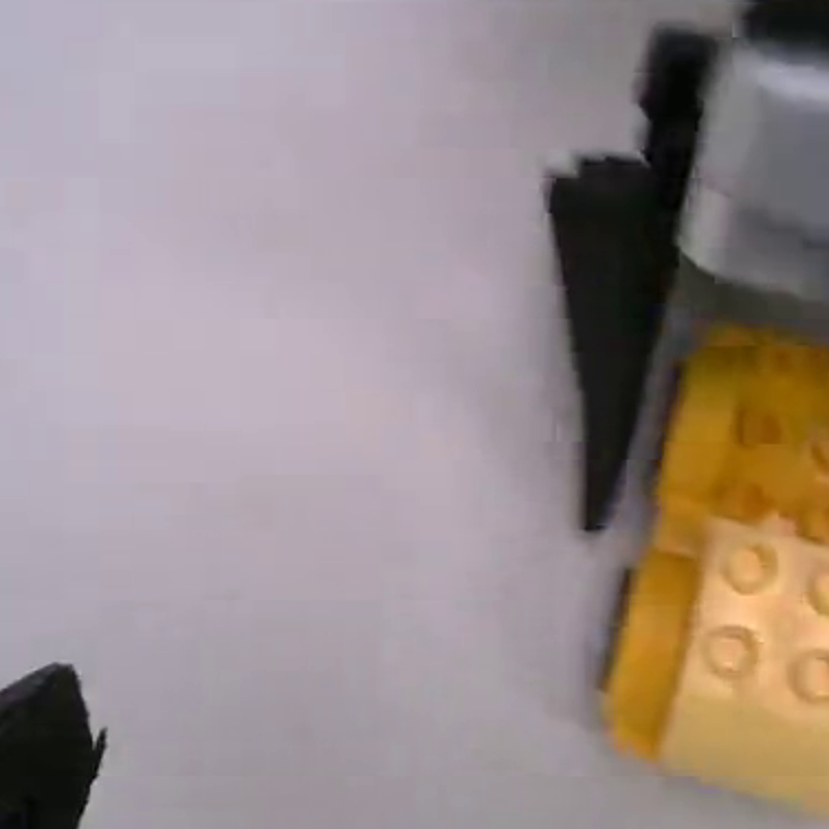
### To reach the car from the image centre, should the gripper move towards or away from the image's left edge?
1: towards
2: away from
2: away from

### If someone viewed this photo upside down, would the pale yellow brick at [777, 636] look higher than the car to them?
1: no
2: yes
2: yes

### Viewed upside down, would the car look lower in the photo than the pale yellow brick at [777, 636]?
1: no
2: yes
2: yes

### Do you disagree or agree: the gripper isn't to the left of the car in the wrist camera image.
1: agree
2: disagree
2: disagree

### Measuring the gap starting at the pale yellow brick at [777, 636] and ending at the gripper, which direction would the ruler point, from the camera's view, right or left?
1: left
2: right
1: left

